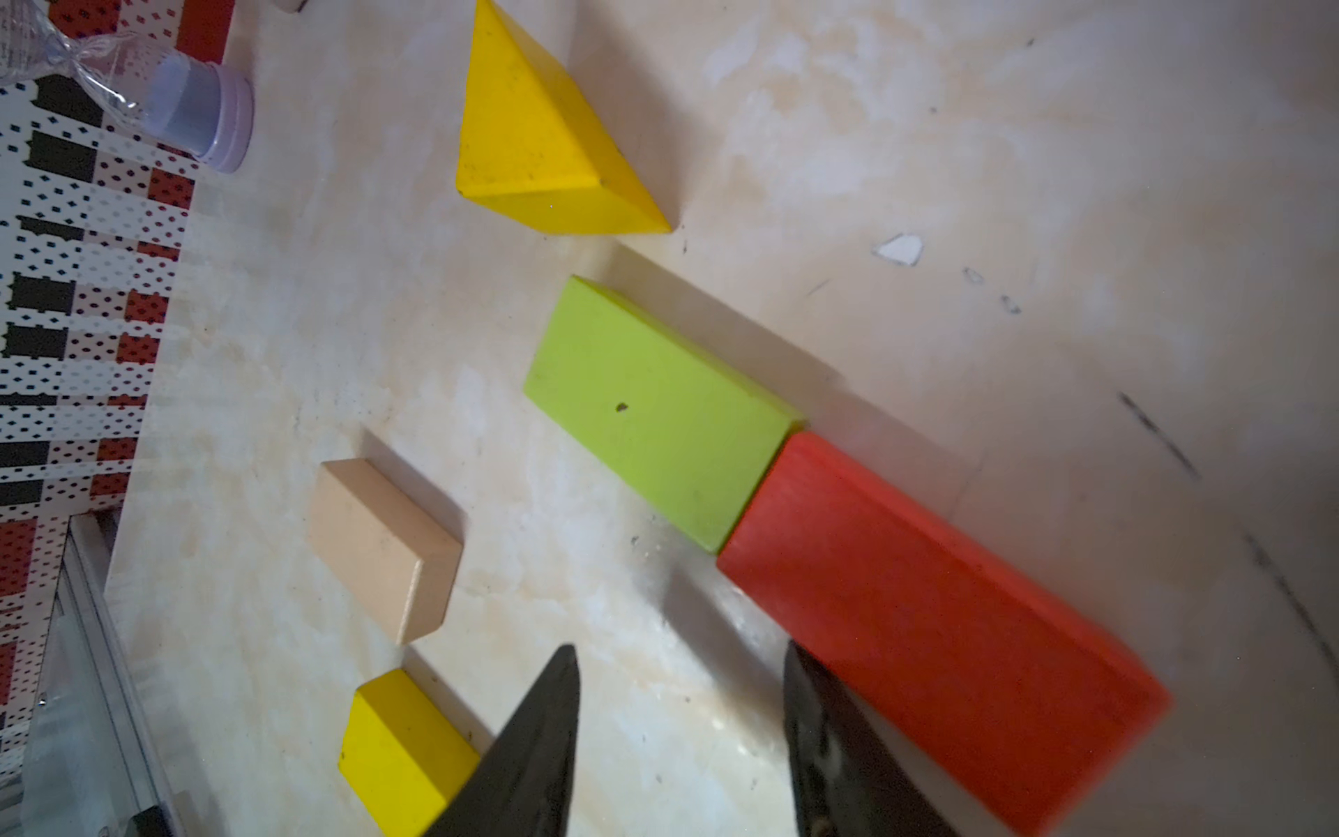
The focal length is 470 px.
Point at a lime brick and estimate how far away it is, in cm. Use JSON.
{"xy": [653, 413], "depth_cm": 9.7}
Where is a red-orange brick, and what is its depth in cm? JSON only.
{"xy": [942, 629], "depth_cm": 7.3}
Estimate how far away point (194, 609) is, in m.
0.25
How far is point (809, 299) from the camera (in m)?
0.10
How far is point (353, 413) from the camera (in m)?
0.18
